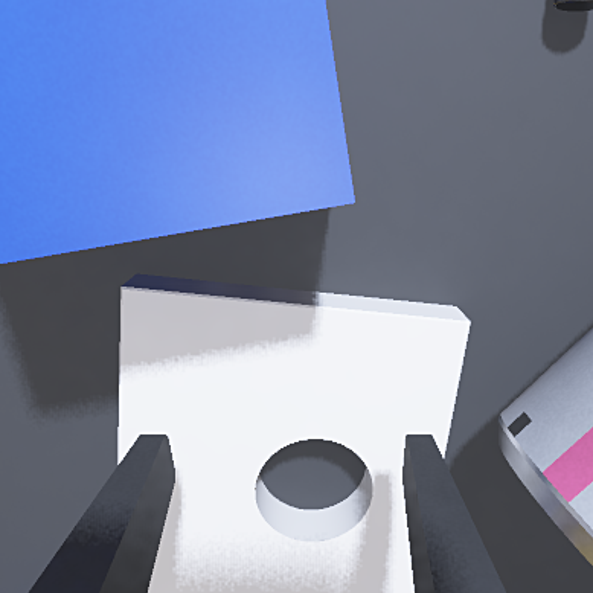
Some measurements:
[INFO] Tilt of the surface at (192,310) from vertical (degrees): 90°
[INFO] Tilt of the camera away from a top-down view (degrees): 14°
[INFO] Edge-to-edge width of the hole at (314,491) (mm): 31 mm
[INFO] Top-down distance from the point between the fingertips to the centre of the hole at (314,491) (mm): 24 mm
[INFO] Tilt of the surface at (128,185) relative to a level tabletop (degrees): 0°
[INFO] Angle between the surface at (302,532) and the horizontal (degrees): 89°
